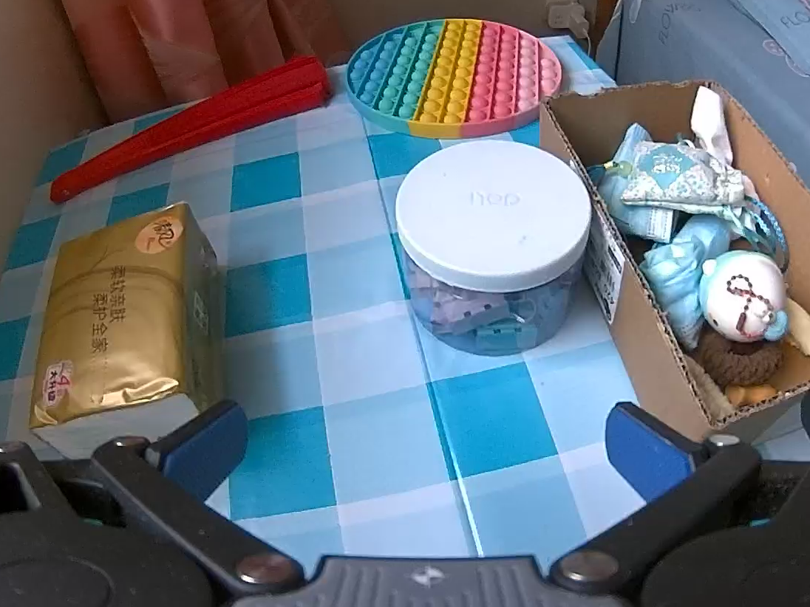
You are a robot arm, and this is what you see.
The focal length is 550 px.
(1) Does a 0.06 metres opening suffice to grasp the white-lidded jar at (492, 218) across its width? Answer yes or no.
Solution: no
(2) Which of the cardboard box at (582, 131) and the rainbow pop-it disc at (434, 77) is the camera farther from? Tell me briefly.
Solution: Probably the rainbow pop-it disc.
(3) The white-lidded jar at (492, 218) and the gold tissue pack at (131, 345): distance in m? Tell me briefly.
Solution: It's about 0.189 metres.
